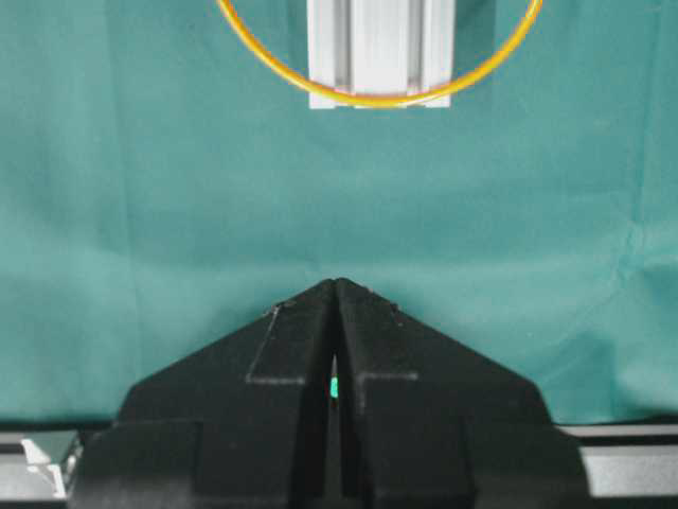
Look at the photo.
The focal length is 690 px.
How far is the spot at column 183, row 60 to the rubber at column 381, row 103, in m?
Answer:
approx 0.095 metres
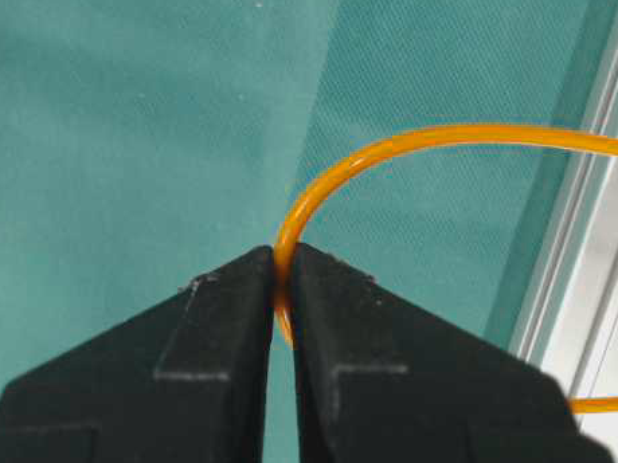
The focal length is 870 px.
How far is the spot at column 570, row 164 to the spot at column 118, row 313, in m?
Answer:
approx 0.160 metres
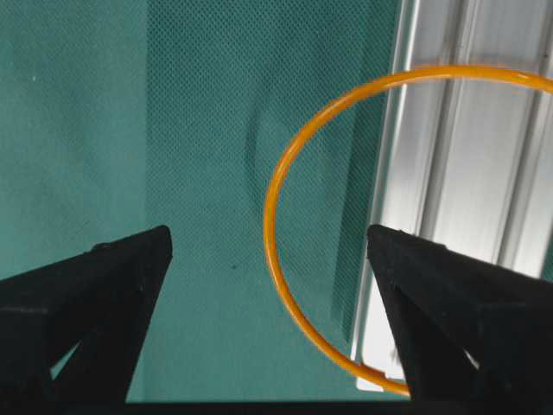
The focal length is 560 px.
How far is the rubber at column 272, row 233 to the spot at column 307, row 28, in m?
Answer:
approx 0.077 metres
